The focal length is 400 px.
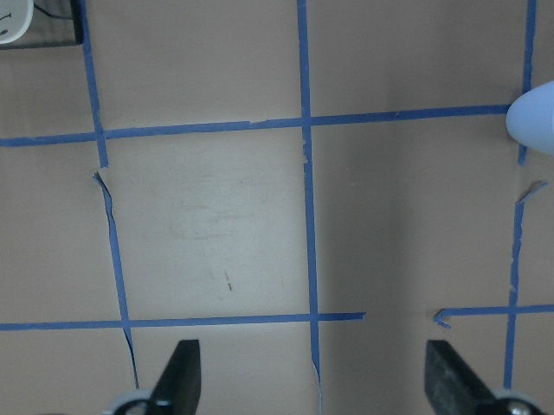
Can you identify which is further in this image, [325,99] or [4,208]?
[4,208]

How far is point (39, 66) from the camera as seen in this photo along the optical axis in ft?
1.483

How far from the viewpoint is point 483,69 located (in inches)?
16.99

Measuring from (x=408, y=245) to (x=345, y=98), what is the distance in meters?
0.186

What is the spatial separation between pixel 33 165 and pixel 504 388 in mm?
641

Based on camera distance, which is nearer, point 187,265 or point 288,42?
point 288,42

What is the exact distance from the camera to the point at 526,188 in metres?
0.455

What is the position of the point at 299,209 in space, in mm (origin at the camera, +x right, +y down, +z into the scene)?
(23, 1, 472)

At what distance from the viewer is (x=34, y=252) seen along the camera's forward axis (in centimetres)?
49.7

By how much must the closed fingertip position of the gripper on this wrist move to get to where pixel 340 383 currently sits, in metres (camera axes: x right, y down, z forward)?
(0.066, 0.166, 0.354)

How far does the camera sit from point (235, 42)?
0.438m

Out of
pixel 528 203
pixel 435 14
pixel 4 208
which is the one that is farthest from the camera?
pixel 4 208

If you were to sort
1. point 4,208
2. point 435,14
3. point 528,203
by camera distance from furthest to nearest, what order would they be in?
1. point 4,208
2. point 528,203
3. point 435,14

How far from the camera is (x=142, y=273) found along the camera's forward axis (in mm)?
497

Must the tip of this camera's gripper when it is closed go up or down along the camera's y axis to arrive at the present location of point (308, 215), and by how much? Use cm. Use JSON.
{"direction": "up", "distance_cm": 5.0}

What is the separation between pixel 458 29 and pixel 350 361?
0.405 meters

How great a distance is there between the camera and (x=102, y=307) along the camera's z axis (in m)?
0.508

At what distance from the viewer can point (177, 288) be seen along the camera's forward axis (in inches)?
19.62

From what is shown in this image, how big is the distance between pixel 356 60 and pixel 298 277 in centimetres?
25.8

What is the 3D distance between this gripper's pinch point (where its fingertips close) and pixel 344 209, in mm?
321

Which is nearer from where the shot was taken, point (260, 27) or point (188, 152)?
point (260, 27)

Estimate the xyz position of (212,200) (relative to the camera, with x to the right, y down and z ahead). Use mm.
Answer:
(-79, -11, 474)

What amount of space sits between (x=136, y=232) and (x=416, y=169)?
0.339 metres

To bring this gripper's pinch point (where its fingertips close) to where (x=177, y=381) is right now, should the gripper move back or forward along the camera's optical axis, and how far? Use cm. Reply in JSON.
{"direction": "back", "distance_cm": 4.3}

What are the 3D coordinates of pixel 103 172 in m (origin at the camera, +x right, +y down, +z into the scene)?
(-0.207, -0.043, 0.473)

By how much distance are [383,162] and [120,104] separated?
0.307m

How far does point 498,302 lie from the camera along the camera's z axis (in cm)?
48.3
